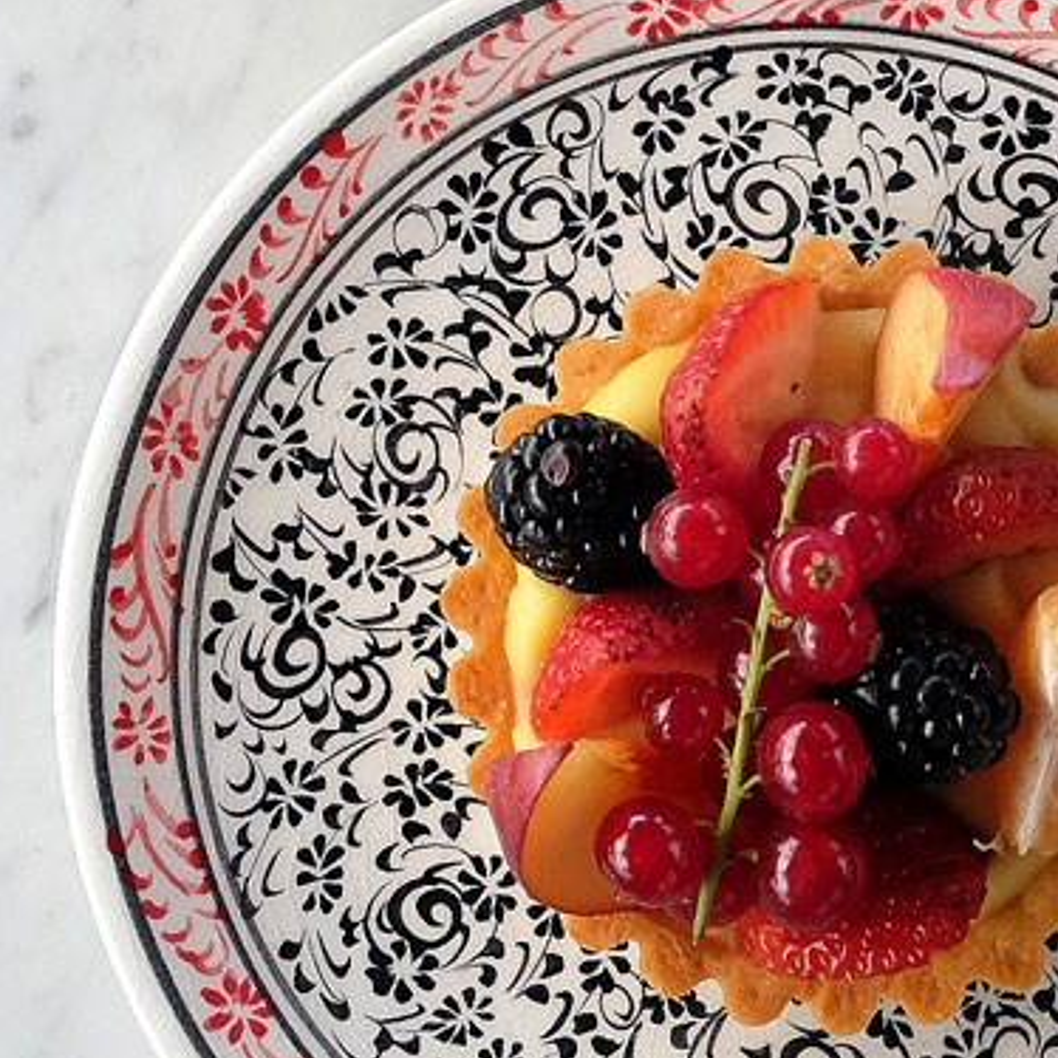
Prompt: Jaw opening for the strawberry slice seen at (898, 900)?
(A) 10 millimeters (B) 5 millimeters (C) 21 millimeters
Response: C

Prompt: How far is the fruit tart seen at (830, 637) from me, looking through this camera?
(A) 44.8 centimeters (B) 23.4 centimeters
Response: A

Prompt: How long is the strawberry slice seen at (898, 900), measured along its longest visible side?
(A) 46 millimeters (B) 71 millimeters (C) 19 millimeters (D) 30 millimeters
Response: D

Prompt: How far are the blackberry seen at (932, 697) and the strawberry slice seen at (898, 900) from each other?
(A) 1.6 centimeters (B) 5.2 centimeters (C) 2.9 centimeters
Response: C

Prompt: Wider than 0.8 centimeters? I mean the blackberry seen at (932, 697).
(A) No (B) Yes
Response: B

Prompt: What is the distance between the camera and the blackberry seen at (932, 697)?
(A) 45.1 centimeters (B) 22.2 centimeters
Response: A

